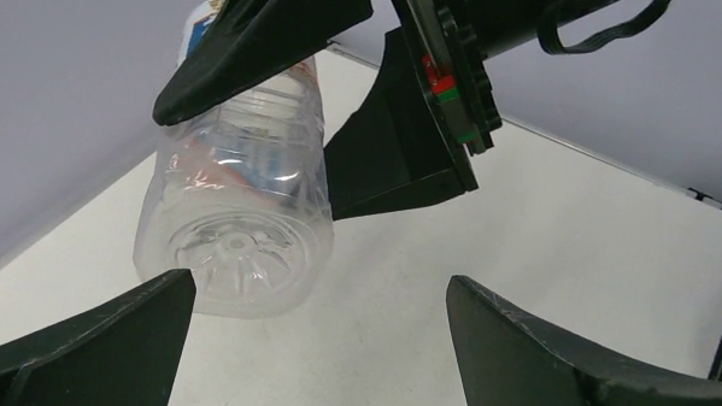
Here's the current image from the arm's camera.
> How far sideways must you move the gripper to be aligned with the bottle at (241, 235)?
left: 2.2 cm
> Distance the end effector must still advance to draw even with the bottle?
0.6 cm
